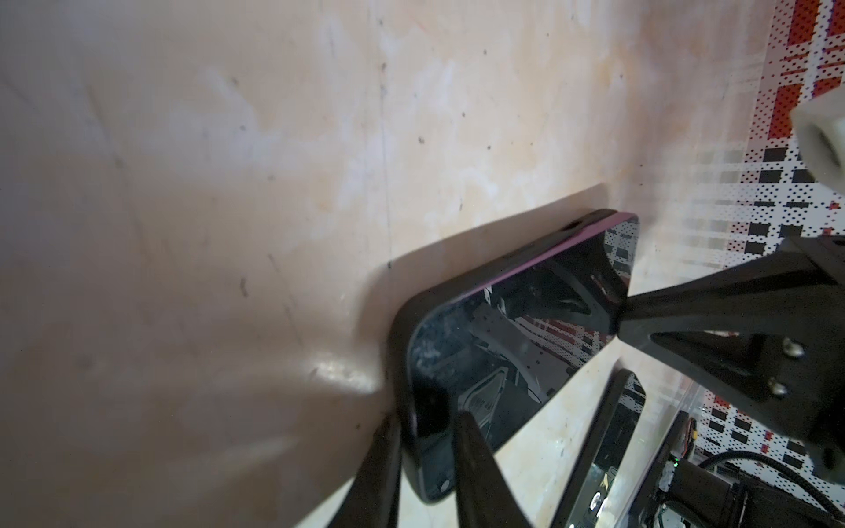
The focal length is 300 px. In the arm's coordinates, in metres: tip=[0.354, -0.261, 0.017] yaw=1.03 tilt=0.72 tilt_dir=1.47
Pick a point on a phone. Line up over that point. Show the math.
Phone: at (497, 334)
Spot straight below the gripper: (426, 433)
Gap right in the image ~ 0.028 m
Gap up in the image ~ 0.025 m
Image right, in the arm's axes = (cos(yaw), sin(yaw)) = (cos(1.03), sin(1.03)) = (0.515, 0.857)
Image up, in the arm's axes = (-sin(yaw), cos(yaw)) = (-0.857, 0.515)
Move = gap right * image right + gap up * image up = 0.028 * (0.515, 0.857) + 0.025 * (-0.857, 0.515) = (-0.007, 0.037) m
Target = tip + move = (0.354, -0.261) + (-0.007, 0.037) = (0.347, -0.224) m
Length of the move = sqrt((-0.007)**2 + 0.037**2) = 0.038 m
Already lined up (within 0.02 m)? 0.038 >= 0.02, so no
